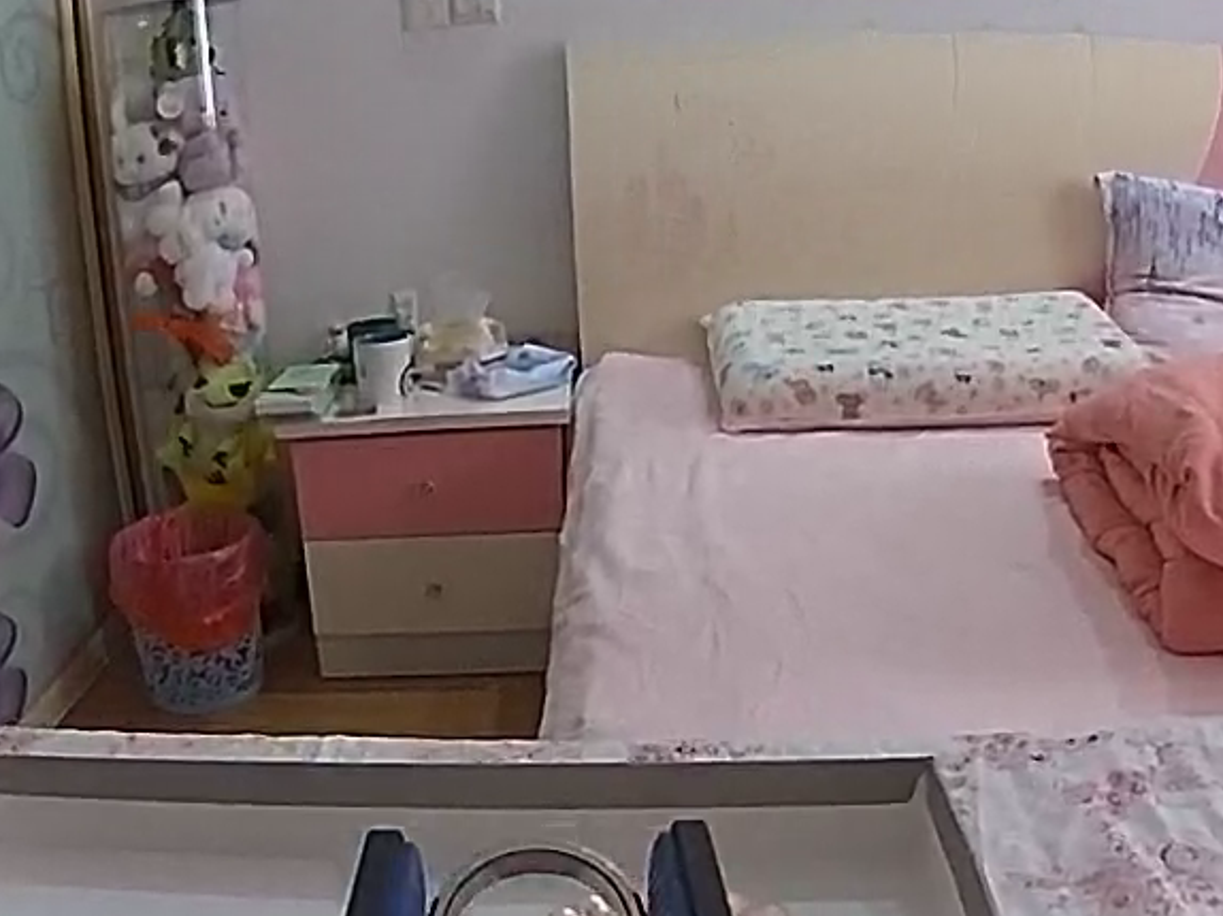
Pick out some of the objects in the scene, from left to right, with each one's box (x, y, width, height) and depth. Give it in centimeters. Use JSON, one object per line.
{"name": "red trash bin", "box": [109, 505, 155, 209], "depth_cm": 203.3}
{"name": "pink nightstand", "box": [277, 386, 294, 294], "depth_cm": 208.9}
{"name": "white patterned pillow", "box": [705, 292, 437, 138], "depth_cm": 181.0}

